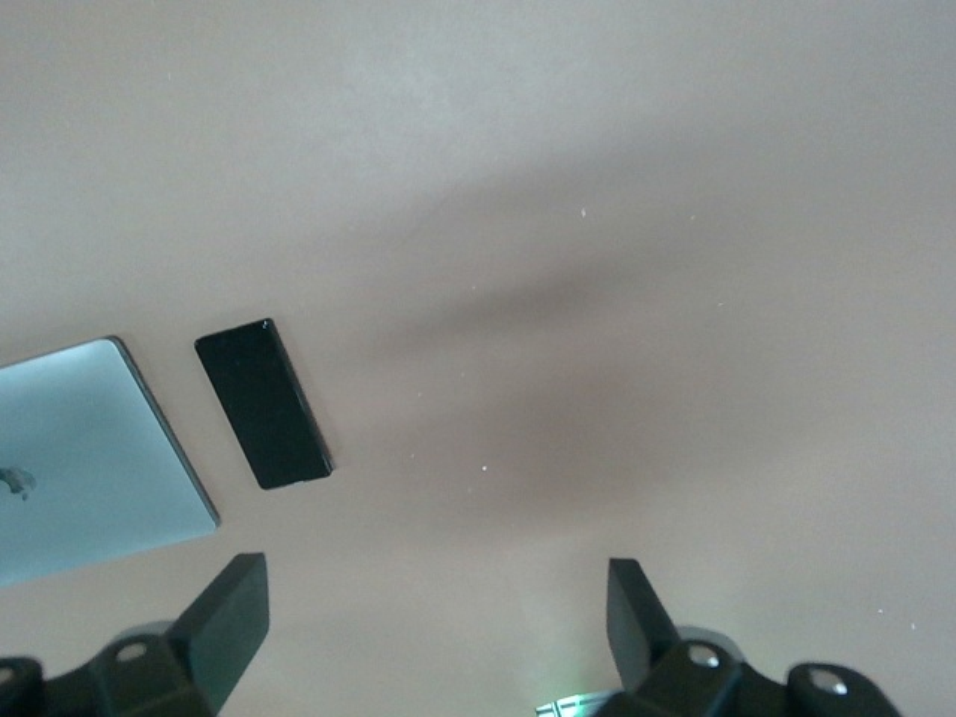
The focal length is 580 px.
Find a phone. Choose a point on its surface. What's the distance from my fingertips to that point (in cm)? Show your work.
Where the fingertips would meet: pixel (443, 571), depth ~ 16.4 cm
Phone: pixel (244, 359), depth ~ 51.1 cm
Forward = object depth - fingertip depth = 51.1 - 16.4 = 34.7 cm
Right of the fingertips ~ -20.0 cm
Down from the fingertips ~ -6.1 cm
Total distance = sqrt(forward**2 + right**2 + down**2) = sqrt(34.7**2 + (-20.0)**2 + (-6.1)**2) = 40.5 cm
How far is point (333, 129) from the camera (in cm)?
44.5
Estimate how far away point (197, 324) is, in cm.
50.2
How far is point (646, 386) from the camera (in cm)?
52.5
